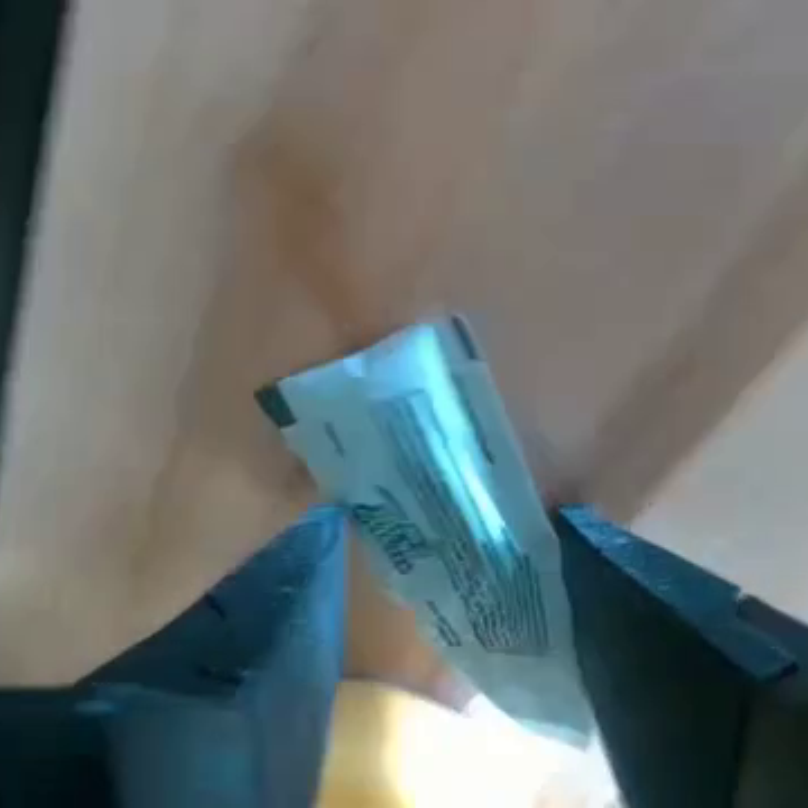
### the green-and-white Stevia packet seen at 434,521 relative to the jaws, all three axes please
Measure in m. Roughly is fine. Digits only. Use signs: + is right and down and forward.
(+0.00, -0.01, -0.01)

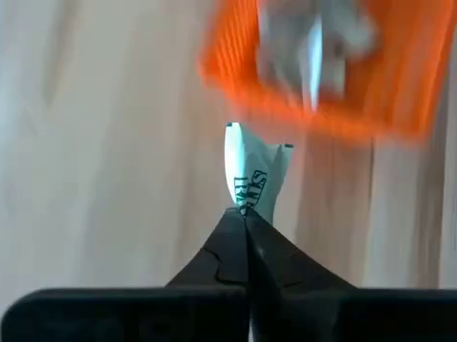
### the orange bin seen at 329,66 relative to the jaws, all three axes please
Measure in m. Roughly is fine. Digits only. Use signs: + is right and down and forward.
(+0.06, -0.05, +0.11)

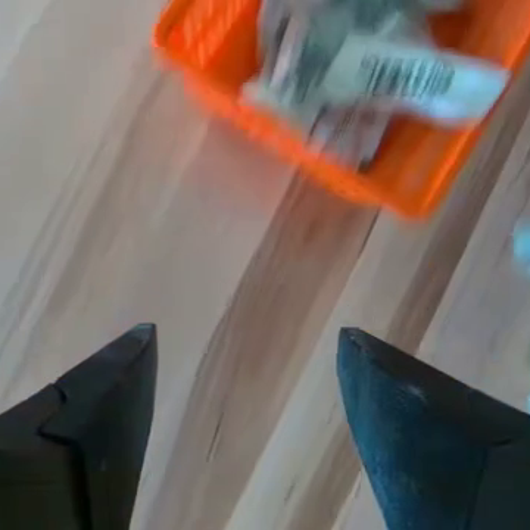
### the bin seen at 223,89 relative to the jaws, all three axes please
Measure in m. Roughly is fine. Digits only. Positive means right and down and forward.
(-0.01, -0.06, +0.08)

